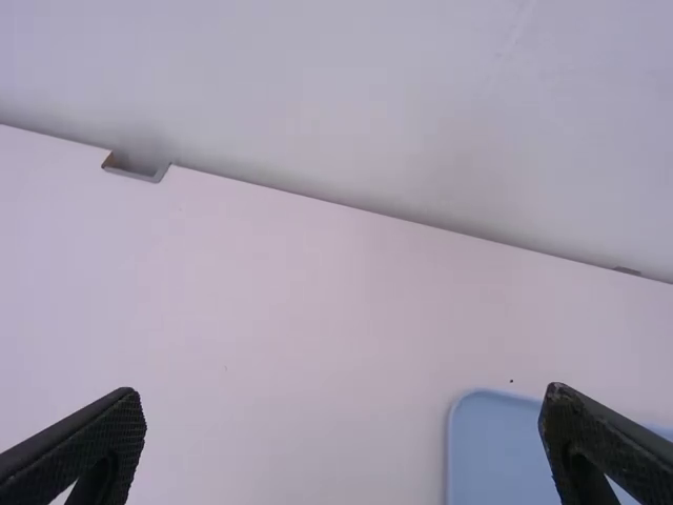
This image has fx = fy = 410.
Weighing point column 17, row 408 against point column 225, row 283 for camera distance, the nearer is point column 17, row 408.
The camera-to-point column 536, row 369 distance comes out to 38.3 centimetres.
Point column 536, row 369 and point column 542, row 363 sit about 1.0 centimetres from each other.
